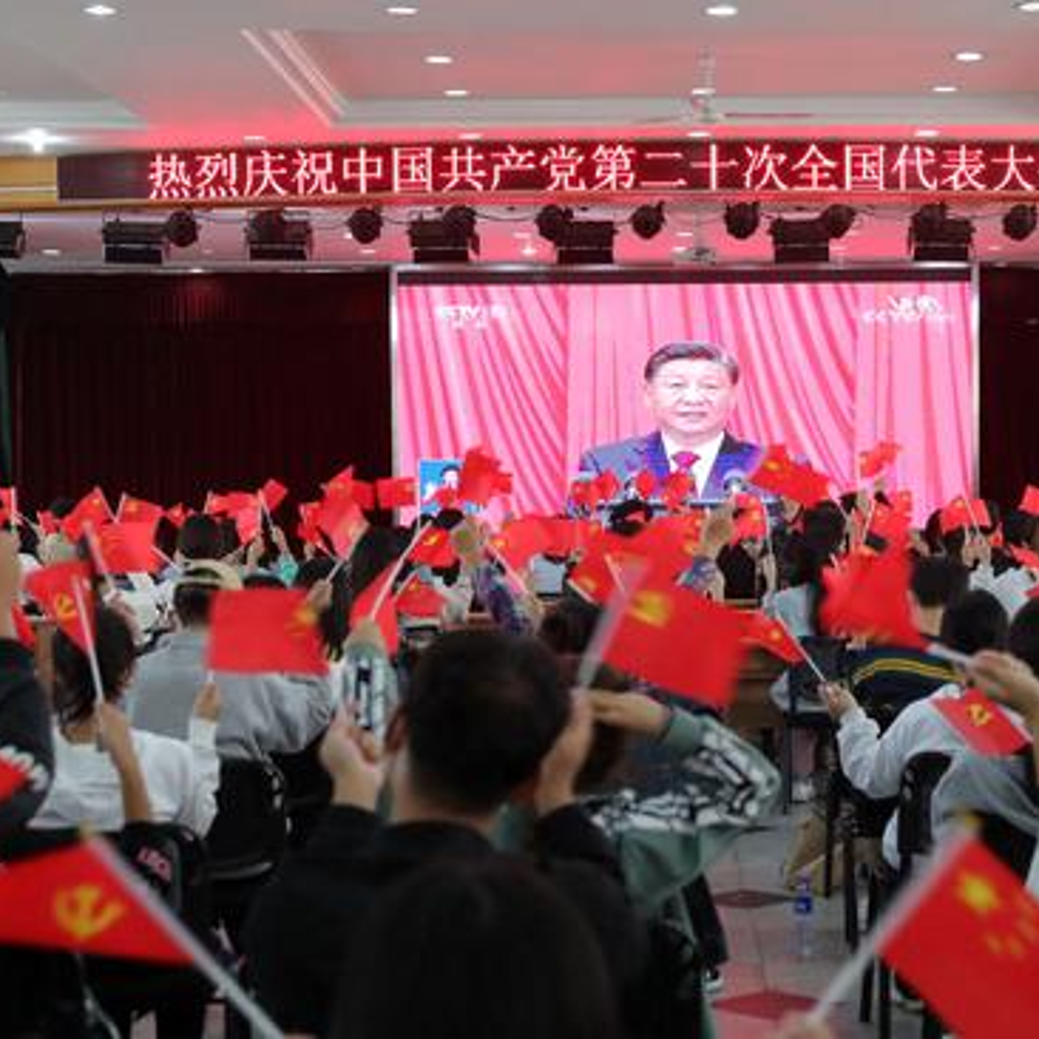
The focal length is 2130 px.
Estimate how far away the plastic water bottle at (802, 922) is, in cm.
606.2
